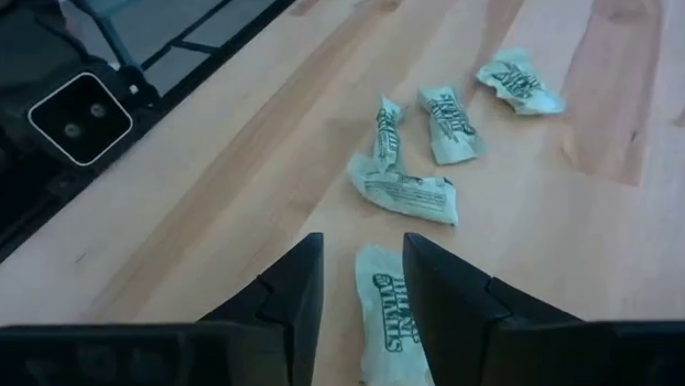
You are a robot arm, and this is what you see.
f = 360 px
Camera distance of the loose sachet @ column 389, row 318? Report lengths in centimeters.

13.6 cm

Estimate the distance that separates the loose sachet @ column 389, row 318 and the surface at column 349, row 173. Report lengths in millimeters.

75 mm

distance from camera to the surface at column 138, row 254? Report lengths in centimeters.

17.7 cm

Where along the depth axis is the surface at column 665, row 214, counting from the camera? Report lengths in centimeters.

15.6 cm

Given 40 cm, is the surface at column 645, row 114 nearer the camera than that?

Yes

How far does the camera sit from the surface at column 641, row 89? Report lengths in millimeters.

201 mm

